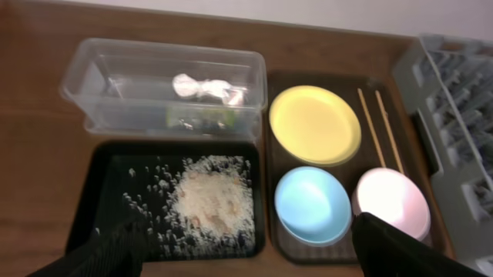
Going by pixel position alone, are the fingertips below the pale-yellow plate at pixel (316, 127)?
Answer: Yes.
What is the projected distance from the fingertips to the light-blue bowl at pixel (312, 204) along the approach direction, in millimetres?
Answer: That'd be 260 mm.
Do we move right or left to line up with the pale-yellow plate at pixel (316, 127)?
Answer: Right, no doubt.
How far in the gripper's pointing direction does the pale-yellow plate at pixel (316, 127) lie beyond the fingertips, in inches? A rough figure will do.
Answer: Roughly 16 in.
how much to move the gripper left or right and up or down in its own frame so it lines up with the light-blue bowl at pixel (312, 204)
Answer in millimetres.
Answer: You'd move 107 mm right and 213 mm down.
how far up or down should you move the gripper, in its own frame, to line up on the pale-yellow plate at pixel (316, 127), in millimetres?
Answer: It's 132 mm down in the gripper's frame.
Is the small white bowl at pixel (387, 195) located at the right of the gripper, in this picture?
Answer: Yes.
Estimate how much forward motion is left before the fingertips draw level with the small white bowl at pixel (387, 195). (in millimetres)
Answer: That'd be 281 mm.
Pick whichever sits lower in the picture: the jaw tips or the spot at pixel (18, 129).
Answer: In the picture, the jaw tips appear lower than the spot at pixel (18, 129).
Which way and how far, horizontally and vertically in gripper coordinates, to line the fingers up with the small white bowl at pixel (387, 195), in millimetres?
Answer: Move 246 mm right and 212 mm down.
